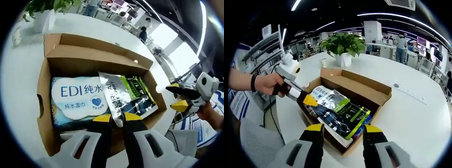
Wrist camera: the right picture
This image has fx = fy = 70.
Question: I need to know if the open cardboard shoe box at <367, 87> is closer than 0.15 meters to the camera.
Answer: no

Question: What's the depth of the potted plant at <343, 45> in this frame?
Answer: about 47.8 centimeters

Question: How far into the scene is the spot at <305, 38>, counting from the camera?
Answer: about 439.6 centimeters

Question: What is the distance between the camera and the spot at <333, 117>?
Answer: about 18.9 centimeters

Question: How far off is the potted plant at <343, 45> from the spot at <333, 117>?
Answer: about 50.1 centimeters

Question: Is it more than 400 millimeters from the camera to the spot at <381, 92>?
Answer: no

